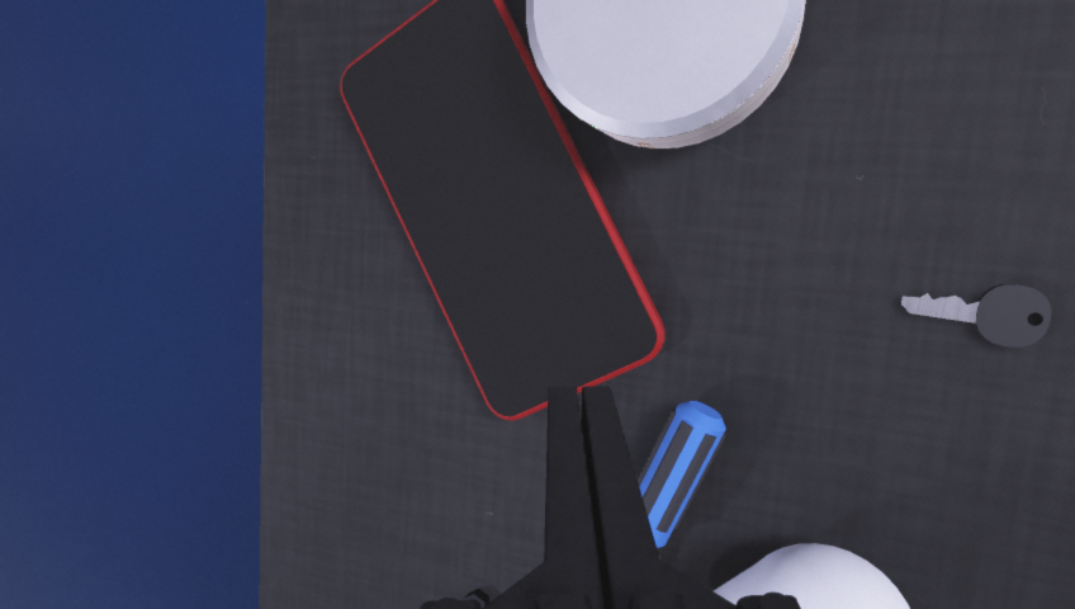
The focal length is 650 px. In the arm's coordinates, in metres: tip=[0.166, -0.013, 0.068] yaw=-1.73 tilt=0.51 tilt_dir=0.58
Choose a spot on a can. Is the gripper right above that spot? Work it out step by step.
Can: pixel (663, 62)
Going straight down, the gripper lands at: (663, 345)
Error right in the image ≈ 0.004 m
Error up in the image ≈ 0.092 m
Image right, in the arm's axes = (cos(yaw), sin(yaw)) = (cos(-1.73), sin(-1.73)) = (-0.159, -0.987)
Image up, in the arm's axes = (-sin(yaw), cos(yaw)) = (0.987, -0.159)
Move = error right * image right + error up * image up = 0.004 * (-0.159, -0.987) + 0.092 * (0.987, -0.159) = (0.090, -0.019) m
New position = tip + move = (0.166, -0.013) + (0.090, -0.019) = (0.256, -0.032) m
Distance to move = sqrt(0.090^2 + (-0.019)^2) = 0.092 m
Lined up (within 0.02 m)? 0.092 >= 0.02, so no
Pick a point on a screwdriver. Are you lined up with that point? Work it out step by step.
Screwdriver: pixel (680, 464)
Going straight down, the gripper lands at: (663, 345)
Error right in the image ≈ 0.008 m
Error up in the image ≈ -0.038 m
Image right, in the arm's axes = (cos(yaw), sin(yaw)) = (cos(-1.73), sin(-1.73)) = (-0.159, -0.987)
Image up, in the arm's axes = (-sin(yaw), cos(yaw)) = (0.987, -0.159)
Move = error right * image right + error up * image up = 0.008 * (-0.159, -0.987) + (-0.038) * (0.987, -0.159) = (-0.039, -0.002) m
New position = tip + move = (0.166, -0.013) + (-0.039, -0.002) = (0.127, -0.015) m
Distance to move = sqrt((-0.039)^2 + (-0.002)^2) = 0.039 m
Lined up (within 0.02 m)? 0.039 >= 0.02, so no
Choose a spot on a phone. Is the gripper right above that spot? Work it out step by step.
Phone: pixel (500, 206)
Going straight down, the gripper lands at: (663, 345)
Error right in the image ≈ -0.061 m
Error up in the image ≈ 0.052 m
Image right, in the arm's axes = (cos(yaw), sin(yaw)) = (cos(-1.73), sin(-1.73)) = (-0.159, -0.987)
Image up, in the arm's axes = (-sin(yaw), cos(yaw)) = (0.987, -0.159)
Move = error right * image right + error up * image up = -0.061 * (-0.159, -0.987) + 0.052 * (0.987, -0.159) = (0.061, 0.052) m
New position = tip + move = (0.166, -0.013) + (0.061, 0.052) = (0.227, 0.039) m
Distance to move = sqrt(0.061^2 + 0.052^2) = 0.080 m
Lined up (within 0.02 m)? 0.080 >= 0.02, so no
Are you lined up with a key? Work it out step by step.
Key: pixel (991, 312)
Going straight down, the gripper lands at: (663, 345)
Error right in the image ≈ 0.100 m
Error up in the image ≈ 0.015 m
Image right, in the arm's axes = (cos(yaw), sin(yaw)) = (cos(-1.73), sin(-1.73)) = (-0.159, -0.987)
Image up, in the arm's axes = (-sin(yaw), cos(yaw)) = (0.987, -0.159)
Move = error right * image right + error up * image up = 0.100 * (-0.159, -0.987) + 0.015 * (0.987, -0.159) = (-0.001, -0.101) m
New position = tip + move = (0.166, -0.013) + (-0.001, -0.101) = (0.165, -0.114) m
Distance to move = sqrt((-0.001)^2 + (-0.101)^2) = 0.101 m
Lined up (within 0.02 m)? 0.101 >= 0.02, so no
